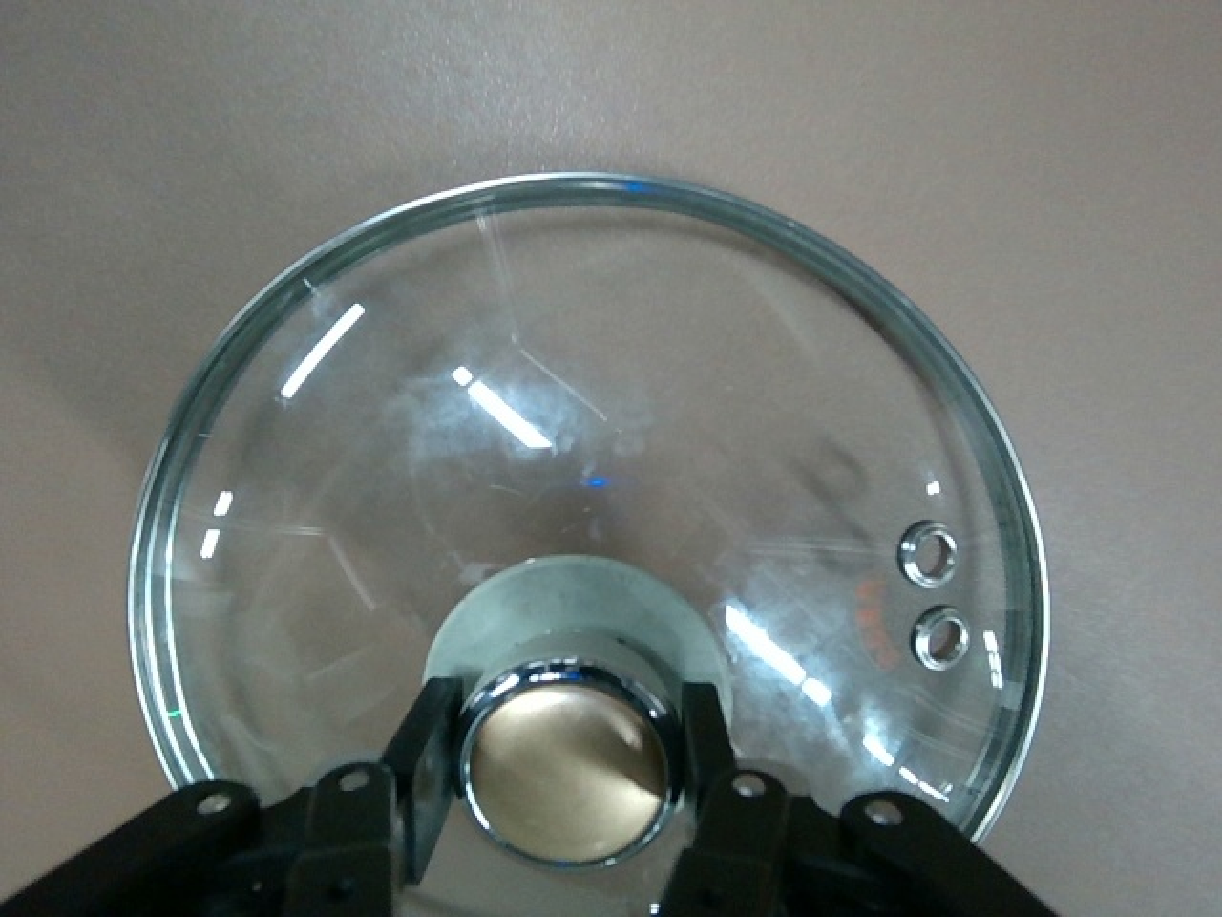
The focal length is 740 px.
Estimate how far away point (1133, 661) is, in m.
0.211
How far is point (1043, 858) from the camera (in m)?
0.226
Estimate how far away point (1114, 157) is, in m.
0.184
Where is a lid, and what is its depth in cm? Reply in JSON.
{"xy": [642, 373], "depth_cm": 20.8}
